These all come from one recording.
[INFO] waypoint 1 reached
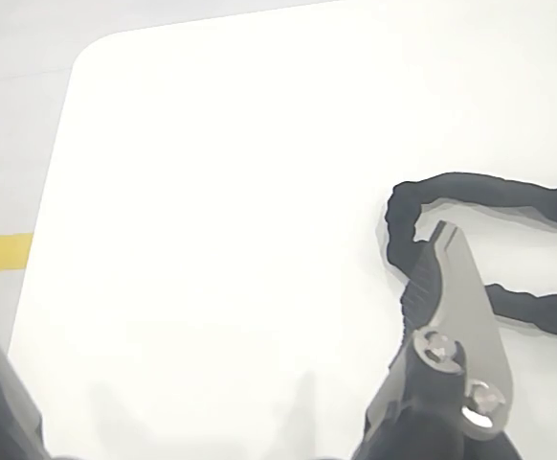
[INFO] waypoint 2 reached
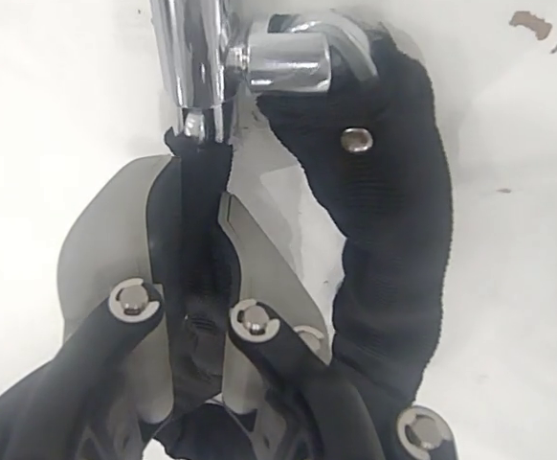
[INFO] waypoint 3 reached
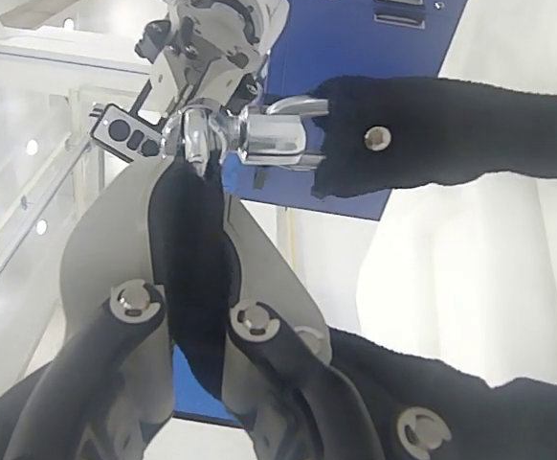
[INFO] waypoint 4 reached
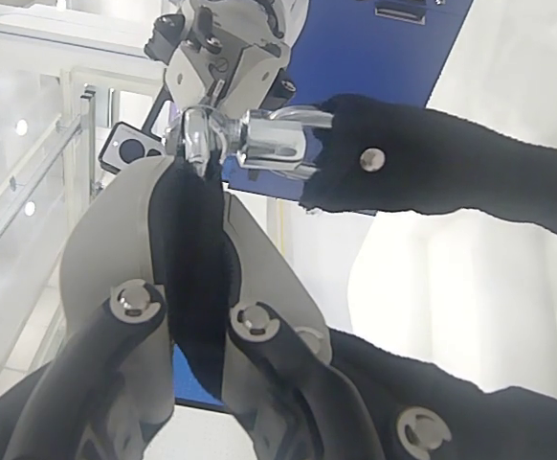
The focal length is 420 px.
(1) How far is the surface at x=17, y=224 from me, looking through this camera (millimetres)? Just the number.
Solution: 4131
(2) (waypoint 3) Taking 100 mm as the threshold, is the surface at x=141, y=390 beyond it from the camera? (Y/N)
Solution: N
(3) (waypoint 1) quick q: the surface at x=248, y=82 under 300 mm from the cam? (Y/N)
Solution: N
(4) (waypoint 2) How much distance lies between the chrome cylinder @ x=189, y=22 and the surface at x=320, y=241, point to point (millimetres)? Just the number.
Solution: 94
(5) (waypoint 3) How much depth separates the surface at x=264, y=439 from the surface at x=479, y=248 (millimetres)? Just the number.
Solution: 328
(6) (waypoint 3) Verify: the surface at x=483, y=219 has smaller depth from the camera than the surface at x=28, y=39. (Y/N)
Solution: Y
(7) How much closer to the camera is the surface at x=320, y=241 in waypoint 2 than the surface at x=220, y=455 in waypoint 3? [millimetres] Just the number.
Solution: 2547
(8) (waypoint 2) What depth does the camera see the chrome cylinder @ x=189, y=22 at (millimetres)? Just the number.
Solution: 85
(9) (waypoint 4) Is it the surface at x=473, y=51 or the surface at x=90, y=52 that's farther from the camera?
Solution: surface at x=90, y=52
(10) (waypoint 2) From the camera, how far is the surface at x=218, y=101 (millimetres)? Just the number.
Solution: 98
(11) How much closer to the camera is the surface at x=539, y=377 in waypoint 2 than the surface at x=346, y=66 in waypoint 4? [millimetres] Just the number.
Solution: 905
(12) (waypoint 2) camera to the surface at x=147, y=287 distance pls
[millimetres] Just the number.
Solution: 88
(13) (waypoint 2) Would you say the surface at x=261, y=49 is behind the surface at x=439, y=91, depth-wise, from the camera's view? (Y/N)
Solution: N
